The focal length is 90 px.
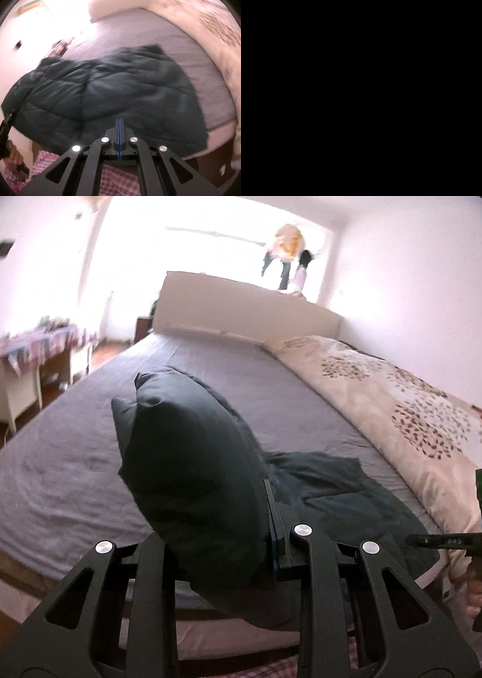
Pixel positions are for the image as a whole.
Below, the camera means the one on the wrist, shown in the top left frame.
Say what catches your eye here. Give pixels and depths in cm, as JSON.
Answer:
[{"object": "dark green padded jacket", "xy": [108, 96], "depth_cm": 21.4}]

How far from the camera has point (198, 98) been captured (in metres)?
0.173

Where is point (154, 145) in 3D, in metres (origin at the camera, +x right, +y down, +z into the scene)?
(0.063, 0.085, 0.150)

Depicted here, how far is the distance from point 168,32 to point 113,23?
2.122ft

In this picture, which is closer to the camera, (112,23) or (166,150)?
(166,150)

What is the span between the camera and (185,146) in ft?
0.420

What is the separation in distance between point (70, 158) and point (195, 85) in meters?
0.293

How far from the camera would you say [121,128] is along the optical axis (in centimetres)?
9.9

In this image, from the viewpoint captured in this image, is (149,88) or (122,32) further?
(122,32)

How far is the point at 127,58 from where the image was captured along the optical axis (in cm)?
26.2

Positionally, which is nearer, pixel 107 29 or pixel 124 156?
pixel 124 156

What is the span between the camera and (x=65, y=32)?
6.148 feet

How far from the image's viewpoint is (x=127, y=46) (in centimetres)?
36.8

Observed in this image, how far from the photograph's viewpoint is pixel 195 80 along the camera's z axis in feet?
0.652

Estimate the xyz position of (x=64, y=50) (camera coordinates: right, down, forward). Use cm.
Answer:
(-122.0, -106.1, 158.1)

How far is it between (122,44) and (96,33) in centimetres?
51.3

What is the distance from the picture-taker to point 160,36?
13.71 inches

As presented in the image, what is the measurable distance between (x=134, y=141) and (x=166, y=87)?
17.0 cm
